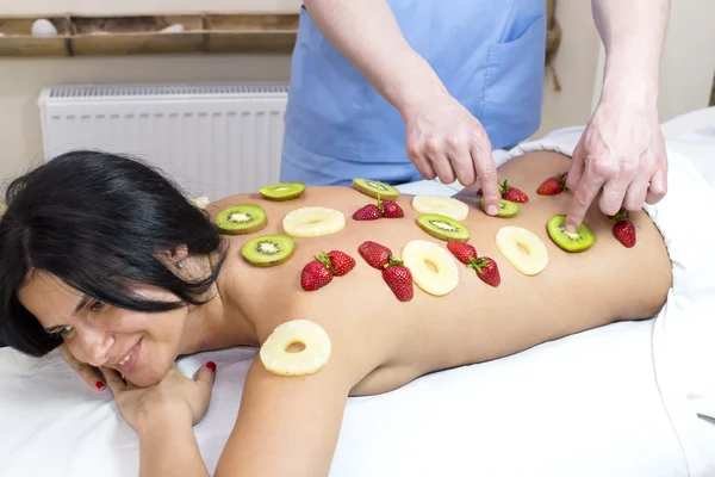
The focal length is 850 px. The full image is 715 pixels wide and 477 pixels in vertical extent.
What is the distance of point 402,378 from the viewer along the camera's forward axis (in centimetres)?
132

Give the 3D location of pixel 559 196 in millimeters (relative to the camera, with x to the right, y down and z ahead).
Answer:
(374, -78, 1566)

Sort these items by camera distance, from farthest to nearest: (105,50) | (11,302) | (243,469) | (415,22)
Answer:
1. (105,50)
2. (415,22)
3. (11,302)
4. (243,469)

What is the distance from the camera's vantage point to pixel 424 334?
51.5 inches

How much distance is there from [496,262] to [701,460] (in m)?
0.44

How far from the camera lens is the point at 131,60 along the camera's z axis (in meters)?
2.96

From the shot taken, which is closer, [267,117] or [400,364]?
[400,364]

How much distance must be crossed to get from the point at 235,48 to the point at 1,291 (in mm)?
1878

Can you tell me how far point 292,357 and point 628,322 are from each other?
68 centimetres

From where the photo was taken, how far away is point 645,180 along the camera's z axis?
1.40m

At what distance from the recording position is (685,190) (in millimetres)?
1573

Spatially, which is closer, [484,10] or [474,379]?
[474,379]

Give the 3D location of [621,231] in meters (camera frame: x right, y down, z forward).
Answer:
(0.46, -0.01, 1.49)

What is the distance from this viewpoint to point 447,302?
1.32 m

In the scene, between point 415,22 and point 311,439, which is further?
point 415,22

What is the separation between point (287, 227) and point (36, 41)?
5.88 feet

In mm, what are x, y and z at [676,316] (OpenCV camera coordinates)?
(546, 134, 1450)

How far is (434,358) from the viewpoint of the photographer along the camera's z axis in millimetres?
1340

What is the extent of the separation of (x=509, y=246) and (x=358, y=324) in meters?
0.33

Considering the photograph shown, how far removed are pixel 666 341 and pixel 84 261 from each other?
36.9 inches

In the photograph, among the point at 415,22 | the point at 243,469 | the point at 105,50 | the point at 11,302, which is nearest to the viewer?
the point at 243,469

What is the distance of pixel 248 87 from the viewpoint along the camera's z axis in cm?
303

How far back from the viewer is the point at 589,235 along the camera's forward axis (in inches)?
58.4
